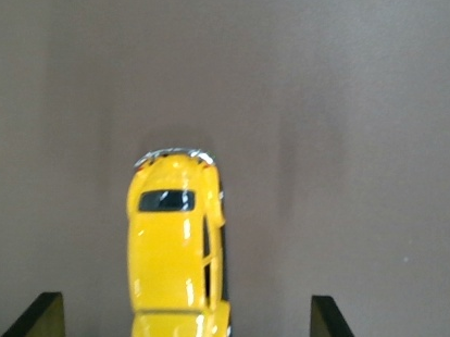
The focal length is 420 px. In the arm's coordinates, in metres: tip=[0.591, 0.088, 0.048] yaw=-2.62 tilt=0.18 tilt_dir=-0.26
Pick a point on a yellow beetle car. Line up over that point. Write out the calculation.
Yellow beetle car: pixel (176, 256)
Where the gripper would land: (197, 294)
Gap right in the image ~ -0.008 m
Gap up in the image ~ 0.016 m
Image right, in the arm's axes = (cos(yaw), sin(yaw)) = (cos(-2.62), sin(-2.62)) = (-0.867, -0.498)
Image up, in the arm's axes = (-sin(yaw), cos(yaw)) = (0.498, -0.867)
Move = gap right * image right + gap up * image up = -0.008 * (-0.867, -0.498) + 0.016 * (0.498, -0.867) = (0.015, -0.010) m
Goal = tip + move = (0.591, 0.088) + (0.015, -0.010) = (0.606, 0.078) m
Length of the move = sqrt(0.015**2 + (-0.010)**2) = 0.018 m
Already lined up (within 0.02 m)? 0.018 < 0.02, so yes
